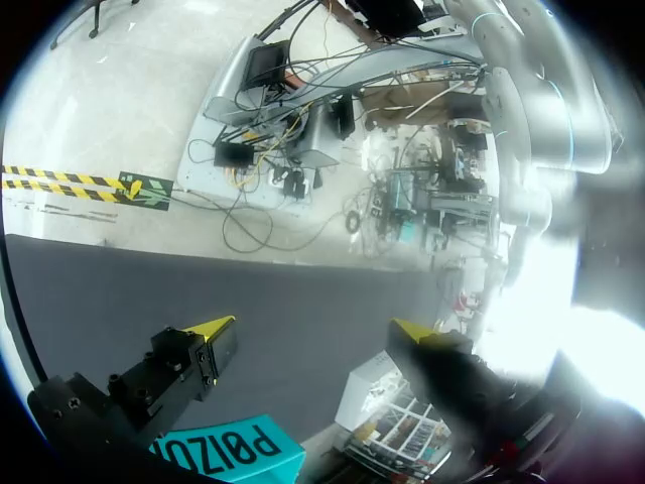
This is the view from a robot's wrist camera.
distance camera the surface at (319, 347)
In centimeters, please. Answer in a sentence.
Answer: The camera sees the surface at (319, 347) at a depth of 52.7 centimetres.
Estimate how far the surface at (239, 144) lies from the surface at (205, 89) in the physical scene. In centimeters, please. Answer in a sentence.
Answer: In the real scene, the surface at (205, 89) and the surface at (239, 144) are separated by 42.6 centimetres, point to point.
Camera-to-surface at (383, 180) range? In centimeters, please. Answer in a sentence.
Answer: The z-distance from the camera to the surface at (383, 180) is 210.6 centimetres.
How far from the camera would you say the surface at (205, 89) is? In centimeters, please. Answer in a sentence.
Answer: From the lens, the surface at (205, 89) is about 80.2 centimetres away.
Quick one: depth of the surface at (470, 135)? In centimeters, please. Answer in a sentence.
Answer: As far as I can tell, the surface at (470, 135) is 179.1 centimetres from the camera.
